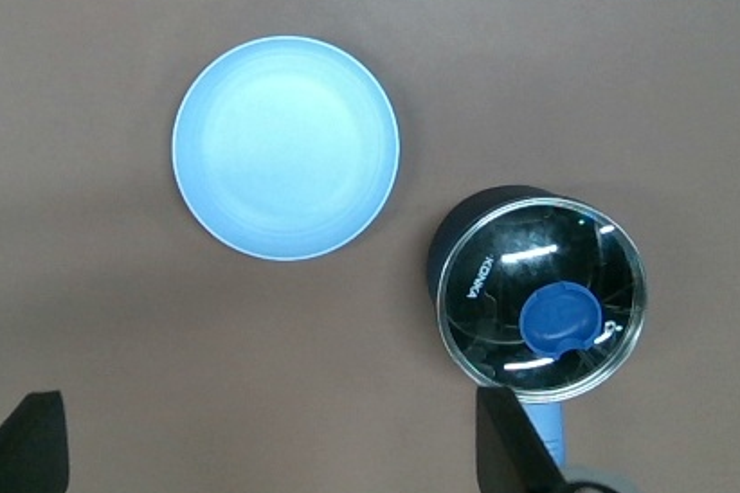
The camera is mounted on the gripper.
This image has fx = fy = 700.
Q1. What's the blue plate near (287,146)'s width (inches)?
A1. ~7.9 inches

Q2. Estimate the camera's range to the blue plate near (287,146). Give it in inches.
A2. ~25.0 inches

